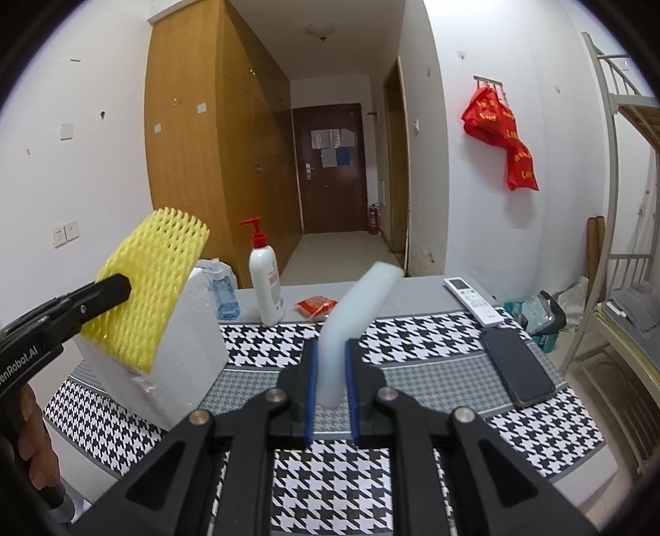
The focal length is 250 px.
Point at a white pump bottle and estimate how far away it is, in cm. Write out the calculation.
Pixel: (266, 284)
Edge pixels: (252, 217), (276, 324)
Apparent span = √((276 − 252)² + (324 − 217)²) = 110 px
Real span ≈ 19.9 cm
Distance = focal length × real span / apparent span = 250 × 19.9 / 110 = 45.2 cm
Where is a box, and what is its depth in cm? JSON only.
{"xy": [173, 371], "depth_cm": 24.8}
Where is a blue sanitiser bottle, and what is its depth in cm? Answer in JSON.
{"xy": [225, 295], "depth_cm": 48.8}
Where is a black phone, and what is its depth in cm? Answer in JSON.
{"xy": [517, 366], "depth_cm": 27.9}
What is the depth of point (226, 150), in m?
1.328
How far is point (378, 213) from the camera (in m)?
3.691
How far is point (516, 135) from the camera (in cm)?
90.5
